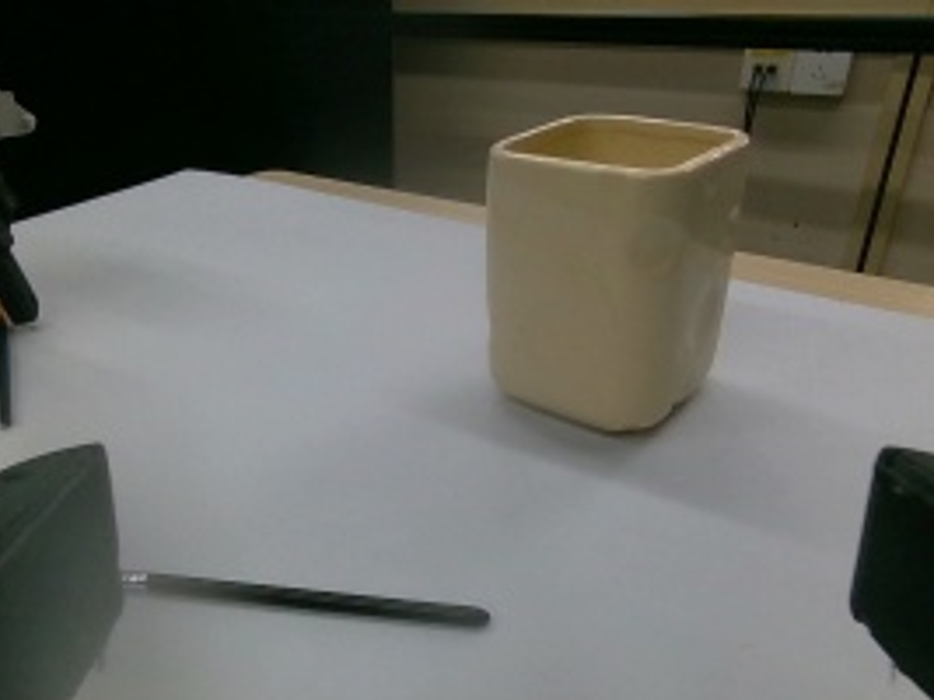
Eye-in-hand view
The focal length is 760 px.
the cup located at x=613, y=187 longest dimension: 0.14 m
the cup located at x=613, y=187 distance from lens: 0.26 m
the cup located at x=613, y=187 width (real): 0.09 m
